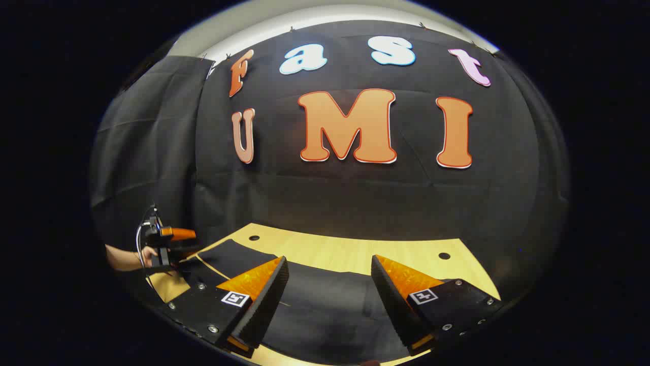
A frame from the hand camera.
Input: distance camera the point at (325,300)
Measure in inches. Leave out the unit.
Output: 13.0
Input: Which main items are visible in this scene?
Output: Gripper jaws, wall letters, dark curtain, wooden table, hand-held device
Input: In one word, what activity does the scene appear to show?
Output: Demonstration
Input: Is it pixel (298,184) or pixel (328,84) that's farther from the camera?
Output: pixel (298,184)
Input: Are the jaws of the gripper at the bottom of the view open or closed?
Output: Open
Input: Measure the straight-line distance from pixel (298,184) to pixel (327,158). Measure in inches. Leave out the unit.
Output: 7.4
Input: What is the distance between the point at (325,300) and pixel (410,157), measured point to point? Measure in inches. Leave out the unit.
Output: 22.9
